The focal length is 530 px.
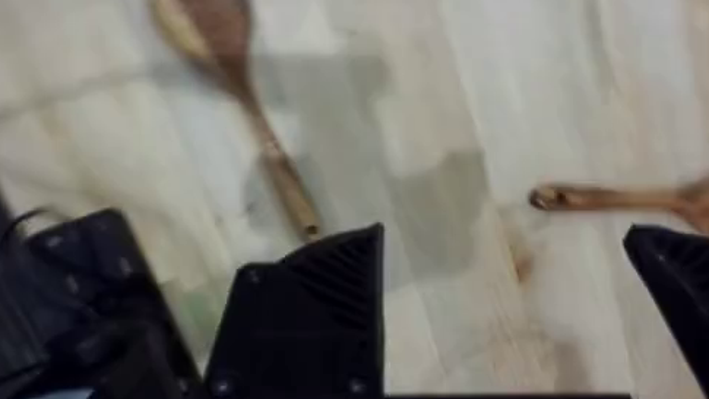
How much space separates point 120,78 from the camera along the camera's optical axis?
402 mm

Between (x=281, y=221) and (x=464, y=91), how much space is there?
0.617ft

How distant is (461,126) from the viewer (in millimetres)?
452

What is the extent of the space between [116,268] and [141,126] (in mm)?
108

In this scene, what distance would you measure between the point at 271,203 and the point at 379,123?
11.0 cm

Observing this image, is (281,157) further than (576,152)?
No

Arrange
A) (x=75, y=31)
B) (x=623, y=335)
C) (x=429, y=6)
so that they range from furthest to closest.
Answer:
(x=623, y=335) > (x=429, y=6) > (x=75, y=31)

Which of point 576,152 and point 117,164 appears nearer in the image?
point 117,164

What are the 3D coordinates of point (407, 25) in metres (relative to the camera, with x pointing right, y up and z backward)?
(0.043, 0.141, -0.434)

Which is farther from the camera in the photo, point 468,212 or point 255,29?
point 468,212

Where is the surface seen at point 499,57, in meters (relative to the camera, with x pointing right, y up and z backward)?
(0.124, 0.121, -0.450)

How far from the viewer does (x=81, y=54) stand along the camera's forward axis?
39.6cm

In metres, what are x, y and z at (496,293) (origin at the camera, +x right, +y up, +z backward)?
(0.129, -0.085, -0.476)

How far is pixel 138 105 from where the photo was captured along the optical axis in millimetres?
407

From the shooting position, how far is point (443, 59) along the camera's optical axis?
44.2 centimetres

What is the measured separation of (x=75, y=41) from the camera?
1.295 feet

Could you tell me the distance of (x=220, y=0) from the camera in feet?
1.33

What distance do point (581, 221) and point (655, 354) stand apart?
165 millimetres

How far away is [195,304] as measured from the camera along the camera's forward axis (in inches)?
16.99

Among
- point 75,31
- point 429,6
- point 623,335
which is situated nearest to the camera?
point 75,31

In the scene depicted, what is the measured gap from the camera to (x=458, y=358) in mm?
477

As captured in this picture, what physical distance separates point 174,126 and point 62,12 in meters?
0.11

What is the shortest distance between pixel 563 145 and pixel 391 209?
16.8 centimetres
